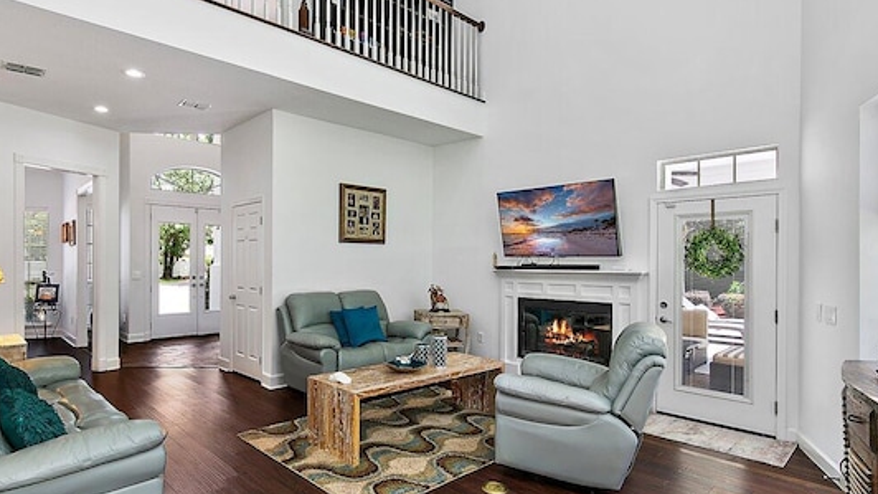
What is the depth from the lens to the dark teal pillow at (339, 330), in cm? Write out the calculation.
Edges: (335, 310), (344, 347)
Actual span parallel to the image plane ≈ 39.0 cm
Span in the image = √((344 − 335)² + (347 − 310)²) = 38 px
Focal length ≈ 520 px
Distance from the camera = focal length × actual span / span in the image = 520 × 39.0 / 38 = 533.7 cm
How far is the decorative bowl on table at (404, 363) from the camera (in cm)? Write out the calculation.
Edges: (386, 365), (425, 362)
Actual span parallel to the image plane ≈ 31.0 cm
Span in the image = √((425 − 386)² + (365 − 362)²) = 39 px
Distance from the camera = focal length × actual span / span in the image = 520 × 31.0 / 39 = 413.3 cm
